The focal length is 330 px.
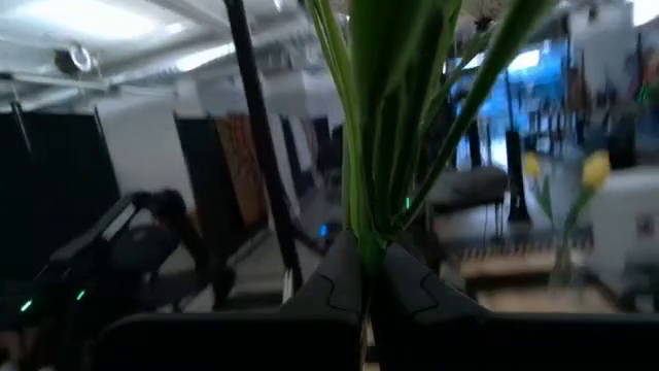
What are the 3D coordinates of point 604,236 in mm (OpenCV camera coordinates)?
(1911, 347, 2321)

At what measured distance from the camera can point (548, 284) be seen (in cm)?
79.9

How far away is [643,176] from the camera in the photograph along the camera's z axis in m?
2.199

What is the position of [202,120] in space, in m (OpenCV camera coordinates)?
(-1.414, -0.727, 3.629)

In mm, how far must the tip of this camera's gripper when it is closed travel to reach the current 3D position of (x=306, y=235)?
825

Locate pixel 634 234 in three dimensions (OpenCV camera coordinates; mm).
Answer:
(2005, 314, 2196)

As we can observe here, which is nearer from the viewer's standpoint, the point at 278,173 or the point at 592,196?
the point at 592,196

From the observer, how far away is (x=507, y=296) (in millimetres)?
801

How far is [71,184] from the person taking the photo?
2.117 m

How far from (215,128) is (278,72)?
2156mm

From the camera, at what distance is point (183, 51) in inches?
191.83

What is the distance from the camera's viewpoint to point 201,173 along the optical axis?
346.0 cm

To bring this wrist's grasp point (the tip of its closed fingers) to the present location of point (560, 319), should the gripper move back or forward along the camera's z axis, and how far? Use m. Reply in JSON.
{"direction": "back", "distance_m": 0.074}

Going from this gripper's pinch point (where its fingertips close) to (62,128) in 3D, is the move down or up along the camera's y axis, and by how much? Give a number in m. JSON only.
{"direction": "up", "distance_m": 0.394}

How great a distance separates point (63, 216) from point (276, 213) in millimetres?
1878

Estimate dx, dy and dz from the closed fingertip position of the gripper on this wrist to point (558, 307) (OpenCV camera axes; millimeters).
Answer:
(483, 244, 613)

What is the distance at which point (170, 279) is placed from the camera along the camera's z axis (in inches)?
82.91

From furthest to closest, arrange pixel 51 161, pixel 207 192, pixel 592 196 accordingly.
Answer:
pixel 207 192 > pixel 51 161 > pixel 592 196

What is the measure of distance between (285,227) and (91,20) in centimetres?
424.7

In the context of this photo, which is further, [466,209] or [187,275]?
[187,275]

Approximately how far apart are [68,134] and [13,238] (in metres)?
0.731

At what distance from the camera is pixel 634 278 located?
225.1 cm

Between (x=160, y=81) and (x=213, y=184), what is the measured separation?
2.362 metres

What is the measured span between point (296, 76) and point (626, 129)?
4.643m

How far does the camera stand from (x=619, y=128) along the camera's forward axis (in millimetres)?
4191

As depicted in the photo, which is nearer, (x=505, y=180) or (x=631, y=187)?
(x=505, y=180)

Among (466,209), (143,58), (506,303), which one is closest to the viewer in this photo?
(506,303)
